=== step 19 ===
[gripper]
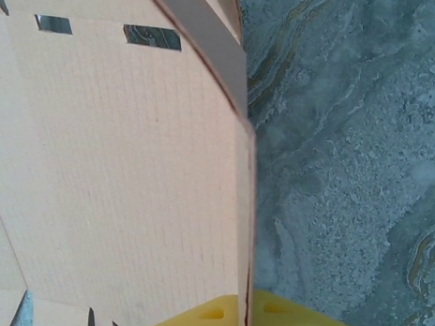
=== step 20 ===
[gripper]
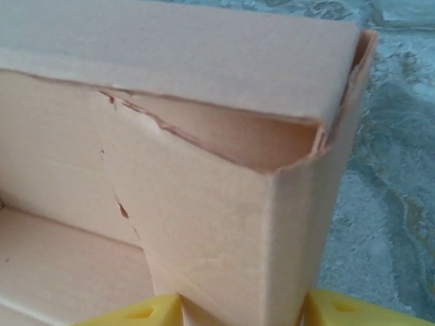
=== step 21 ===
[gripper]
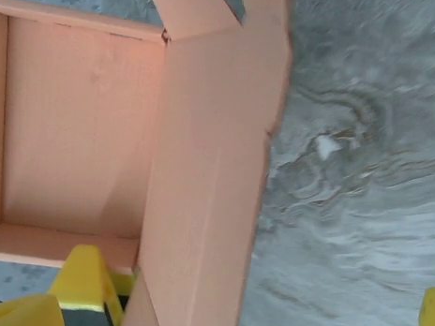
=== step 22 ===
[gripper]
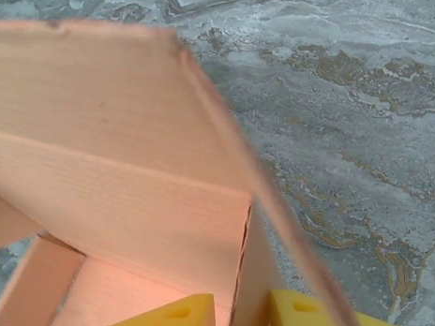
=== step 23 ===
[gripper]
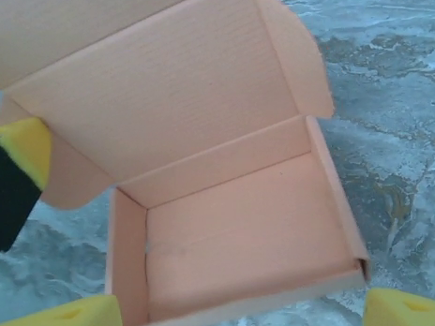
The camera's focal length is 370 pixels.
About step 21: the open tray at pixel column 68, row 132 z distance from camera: 24.9 centimeters.
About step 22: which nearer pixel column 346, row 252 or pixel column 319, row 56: Pixel column 346, row 252.
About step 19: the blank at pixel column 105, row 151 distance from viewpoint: 17.3 centimeters.
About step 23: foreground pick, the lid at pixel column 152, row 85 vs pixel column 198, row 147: The lid at pixel column 152, row 85.
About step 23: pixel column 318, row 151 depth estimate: 21.4 centimeters.
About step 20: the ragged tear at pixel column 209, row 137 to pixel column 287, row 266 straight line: 2.8 centimeters.
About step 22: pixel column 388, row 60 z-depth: 25.2 centimeters.
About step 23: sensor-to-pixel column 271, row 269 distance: 23.0 centimeters.
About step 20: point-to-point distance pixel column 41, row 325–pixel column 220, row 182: 11.4 centimeters.
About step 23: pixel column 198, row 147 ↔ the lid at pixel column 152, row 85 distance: 5.9 centimeters.
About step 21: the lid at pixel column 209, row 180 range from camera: 13.2 centimeters.
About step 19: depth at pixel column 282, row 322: 7.1 centimeters.
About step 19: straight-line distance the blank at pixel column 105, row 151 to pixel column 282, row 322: 12.7 centimeters.
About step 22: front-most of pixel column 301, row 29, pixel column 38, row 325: Pixel column 38, row 325.
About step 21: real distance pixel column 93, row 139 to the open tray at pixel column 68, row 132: 1.6 centimeters.
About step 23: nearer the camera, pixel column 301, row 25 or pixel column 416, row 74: Pixel column 301, row 25.
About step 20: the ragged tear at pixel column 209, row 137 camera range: 6.4 centimeters.
